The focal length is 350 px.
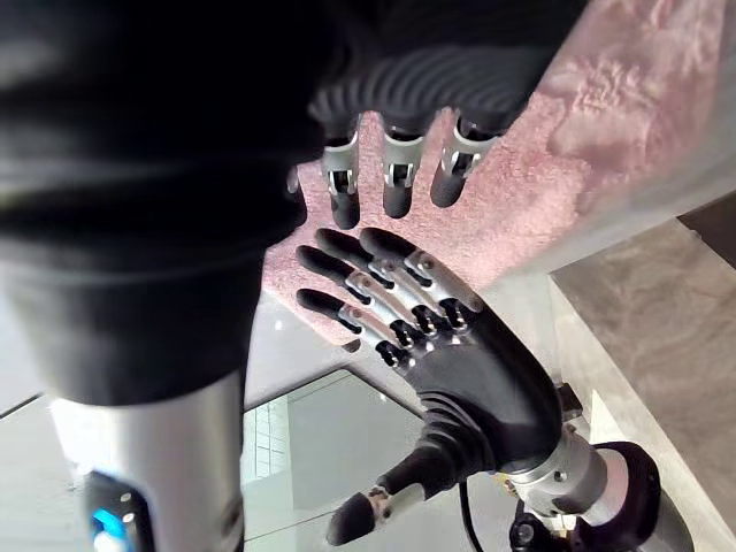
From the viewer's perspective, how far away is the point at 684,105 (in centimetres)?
27.5

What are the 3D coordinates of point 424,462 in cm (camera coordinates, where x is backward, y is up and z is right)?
(-20.0, -10.0, 3.9)

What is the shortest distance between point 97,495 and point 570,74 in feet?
1.041

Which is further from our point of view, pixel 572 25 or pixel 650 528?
pixel 650 528

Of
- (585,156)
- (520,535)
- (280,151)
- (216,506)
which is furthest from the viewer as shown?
(585,156)

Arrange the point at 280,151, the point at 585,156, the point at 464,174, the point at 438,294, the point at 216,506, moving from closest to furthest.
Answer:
the point at 280,151
the point at 216,506
the point at 464,174
the point at 438,294
the point at 585,156

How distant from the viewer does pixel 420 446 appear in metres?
0.211

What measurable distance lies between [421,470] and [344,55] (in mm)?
204

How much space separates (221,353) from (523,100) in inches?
3.61

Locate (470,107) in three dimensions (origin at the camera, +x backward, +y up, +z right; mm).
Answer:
(-78, 41, 25)

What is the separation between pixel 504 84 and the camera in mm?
74

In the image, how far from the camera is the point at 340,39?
0.050 meters

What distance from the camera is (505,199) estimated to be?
0.313 m

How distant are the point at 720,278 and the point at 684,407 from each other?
15.1cm

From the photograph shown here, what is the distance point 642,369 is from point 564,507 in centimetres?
23.3

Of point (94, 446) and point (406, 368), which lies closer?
point (94, 446)

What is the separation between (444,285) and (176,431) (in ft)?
0.516

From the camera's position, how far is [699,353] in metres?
0.350

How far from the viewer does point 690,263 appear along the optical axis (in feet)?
1.286

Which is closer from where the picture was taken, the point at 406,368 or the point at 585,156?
the point at 406,368

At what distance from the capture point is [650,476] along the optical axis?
0.740 feet

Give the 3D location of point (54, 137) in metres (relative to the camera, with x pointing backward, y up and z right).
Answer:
(-0.037, 0.016, -0.033)

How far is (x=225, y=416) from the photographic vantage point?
0.229 feet
